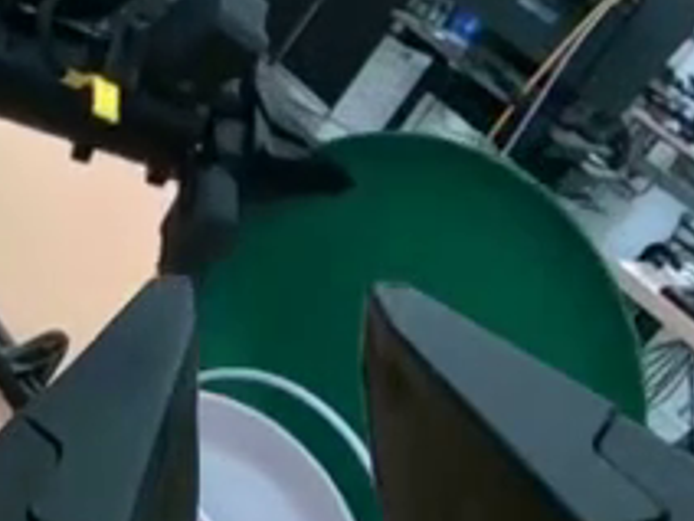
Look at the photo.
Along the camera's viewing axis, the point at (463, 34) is 301.1 centimeters out.
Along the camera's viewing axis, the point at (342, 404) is 59.0 centimeters out.
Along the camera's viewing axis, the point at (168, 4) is 51.0 centimeters out.
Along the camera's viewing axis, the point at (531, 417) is 7.8 centimeters out.
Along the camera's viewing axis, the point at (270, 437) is 56.6 centimeters out.
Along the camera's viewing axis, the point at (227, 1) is 48.9 centimeters out.
